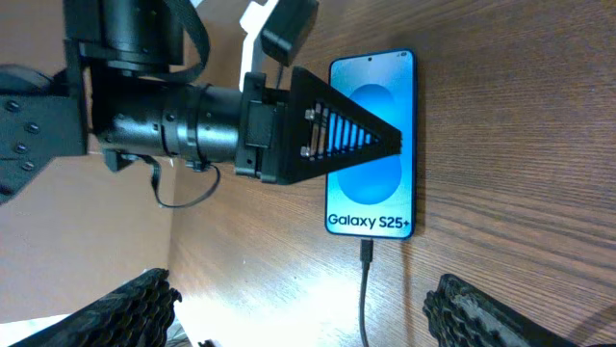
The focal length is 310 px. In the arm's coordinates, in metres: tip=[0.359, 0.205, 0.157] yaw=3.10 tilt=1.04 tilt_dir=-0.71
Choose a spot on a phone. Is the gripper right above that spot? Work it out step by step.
Phone: at (371, 188)
Going straight down, the gripper lands at: (519, 251)
Error right in the image ≈ -0.103 m
Error up in the image ≈ 0.046 m
Image right, in the arm's axes = (cos(yaw), sin(yaw)) = (cos(3.10), sin(3.10)) = (-0.999, 0.042)
Image up, in the arm's axes = (-sin(yaw), cos(yaw)) = (-0.042, -0.999)
Move = error right * image right + error up * image up = -0.103 * (-0.999, 0.042) + 0.046 * (-0.042, -0.999) = (0.101, -0.050) m
Target = tip + move = (0.359, 0.205) + (0.101, -0.050) = (0.460, 0.155) m
Distance to move = sqrt(0.101^2 + (-0.050)^2) = 0.113 m
Lined up (within 0.02 m)? 0.113 >= 0.02, so no
